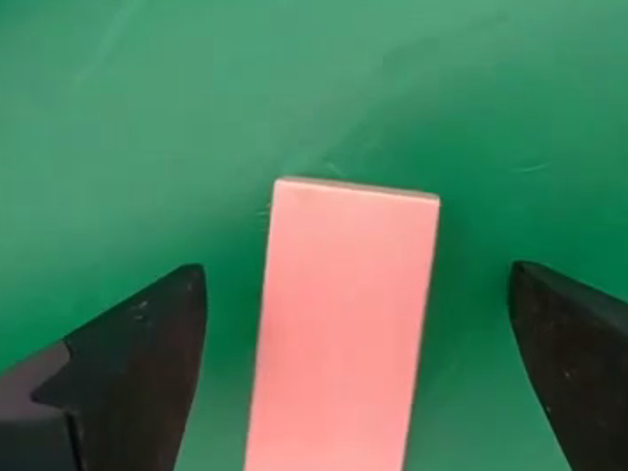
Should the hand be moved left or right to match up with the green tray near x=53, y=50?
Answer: I'm going with left.
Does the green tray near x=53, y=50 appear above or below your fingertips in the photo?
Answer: In the photo, the green tray near x=53, y=50 is above the fingertips.
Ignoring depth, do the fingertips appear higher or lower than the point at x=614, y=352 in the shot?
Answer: The fingertips are higher in the shot.
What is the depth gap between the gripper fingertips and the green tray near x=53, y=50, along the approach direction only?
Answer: The green tray near x=53, y=50: 0.032 meters.
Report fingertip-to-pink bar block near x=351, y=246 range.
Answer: About 0.012 meters.
